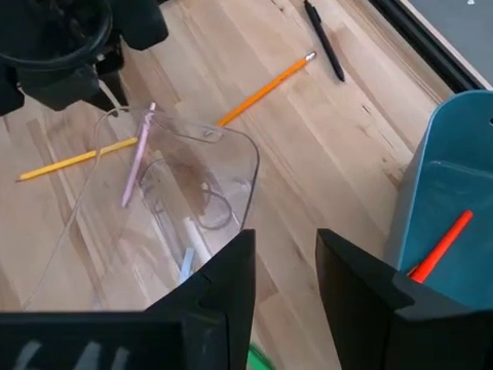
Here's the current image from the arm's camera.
[request] Pushing it toward the image centre, which direction does the teal bin at pixel (490, 170) go: left or right? Return JSON.
[reply] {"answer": "left"}
[request] In top-left-origin pixel coordinates, is the y of the pink pencil at pixel (145, 124) minus the y of the black pen at pixel (328, 47) positive or negative? Return JSON.
[reply] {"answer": "positive"}
[request] Does nudging the black pen at pixel (328, 47) on its right side, as the camera sees it, move it farther or closer, relative to the orange pencil at pixel (421, 272)? Return JSON.
[reply] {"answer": "farther"}
[request] If you scanned the image starting at its right edge, which would you reach last, the orange pencil at pixel (421, 272) or the black pen at pixel (328, 47)? Return JSON.
[reply] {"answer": "the black pen"}
[request] If this image were a map with north pointing up, which of the pink pencil at pixel (145, 124) or the black pen at pixel (328, 47) would lie further north? Return JSON.
[reply] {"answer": "the black pen"}
